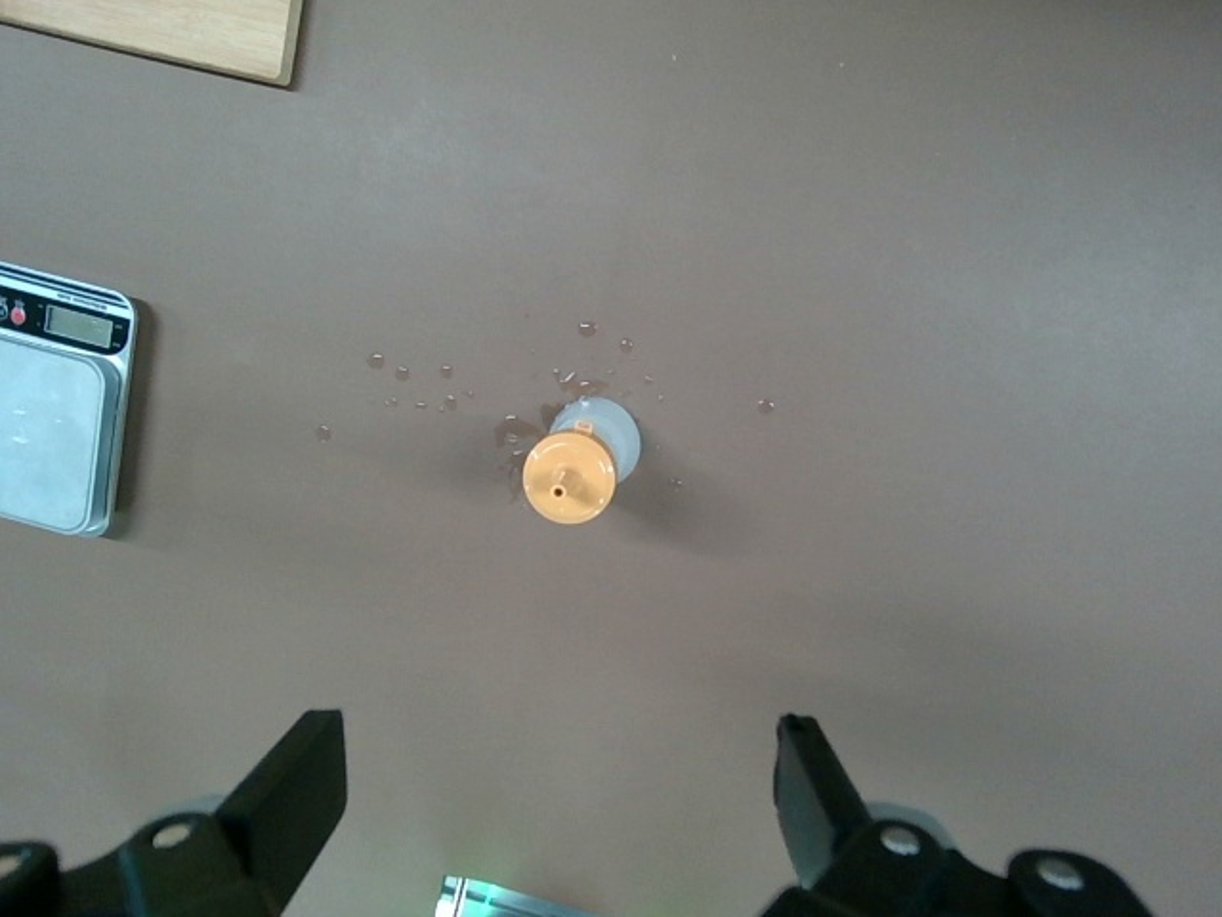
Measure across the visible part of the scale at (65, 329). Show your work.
Real size ≈ 20.0 cm
Opposite edges: (68, 281), (68, 533)
Size in the image = 533 - 281 = 252 px
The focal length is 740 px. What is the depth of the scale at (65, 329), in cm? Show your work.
Distance = focal length · real size / size in the image = 740 · 20.0 / 252 = 58.7 cm
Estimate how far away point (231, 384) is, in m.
0.595
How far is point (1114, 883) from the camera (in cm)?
9.6
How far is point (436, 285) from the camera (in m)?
0.568
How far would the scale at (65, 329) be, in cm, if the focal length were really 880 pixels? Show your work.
Distance = focal length · real size / size in the image = 880 · 20.0 / 252 = 69.8 cm
